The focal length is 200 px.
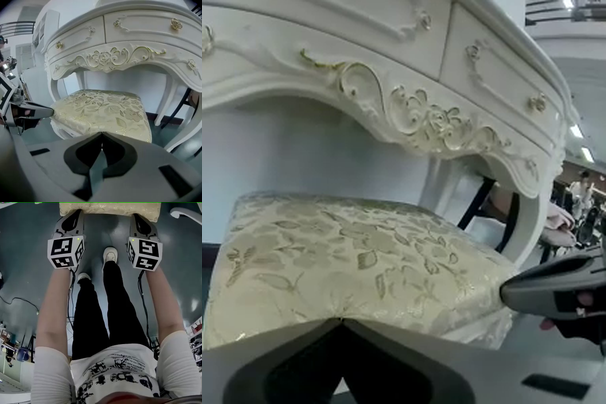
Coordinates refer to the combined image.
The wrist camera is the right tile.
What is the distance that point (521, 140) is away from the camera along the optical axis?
362 mm

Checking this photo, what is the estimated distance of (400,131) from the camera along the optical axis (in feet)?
0.761

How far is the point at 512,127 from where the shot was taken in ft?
1.123

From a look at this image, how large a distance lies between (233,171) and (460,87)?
0.604 metres

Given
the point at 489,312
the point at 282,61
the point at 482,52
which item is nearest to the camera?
the point at 282,61

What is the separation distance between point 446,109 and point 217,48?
24.7 cm

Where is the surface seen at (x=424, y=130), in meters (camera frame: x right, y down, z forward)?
(0.027, -0.086, 0.247)

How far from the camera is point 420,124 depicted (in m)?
0.241

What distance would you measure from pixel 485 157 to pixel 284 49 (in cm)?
32.3

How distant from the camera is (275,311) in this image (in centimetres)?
8.9

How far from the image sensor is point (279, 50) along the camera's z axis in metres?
0.127

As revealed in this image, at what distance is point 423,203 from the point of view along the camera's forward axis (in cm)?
90.6

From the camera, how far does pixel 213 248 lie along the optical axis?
1.578 ft

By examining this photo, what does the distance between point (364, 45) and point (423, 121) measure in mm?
106

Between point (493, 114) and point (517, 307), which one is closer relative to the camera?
point (517, 307)

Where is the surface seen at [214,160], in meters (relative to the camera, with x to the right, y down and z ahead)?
(-0.523, -0.135, 0.415)

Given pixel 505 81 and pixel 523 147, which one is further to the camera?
pixel 523 147

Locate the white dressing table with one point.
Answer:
(315,24)
